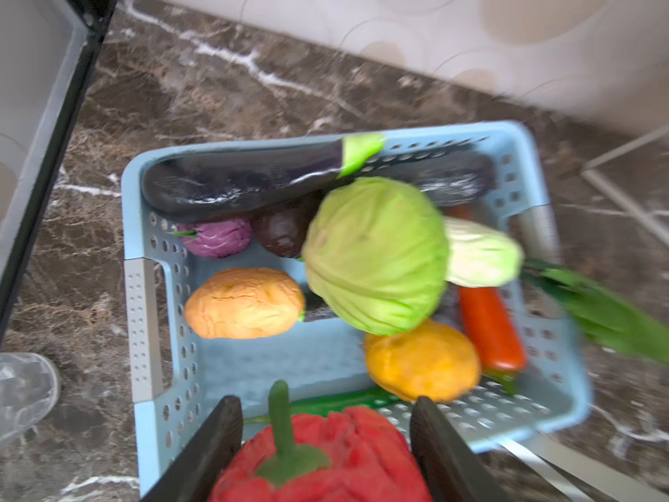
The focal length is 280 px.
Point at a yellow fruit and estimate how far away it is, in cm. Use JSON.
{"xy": [425, 362], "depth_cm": 20.5}
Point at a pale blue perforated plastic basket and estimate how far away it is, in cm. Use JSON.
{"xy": [313, 356], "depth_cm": 25.4}
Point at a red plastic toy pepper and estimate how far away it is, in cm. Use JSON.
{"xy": [324, 460], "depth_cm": 6.7}
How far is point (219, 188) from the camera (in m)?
0.177
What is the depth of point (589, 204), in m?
0.316
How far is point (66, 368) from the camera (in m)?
0.236
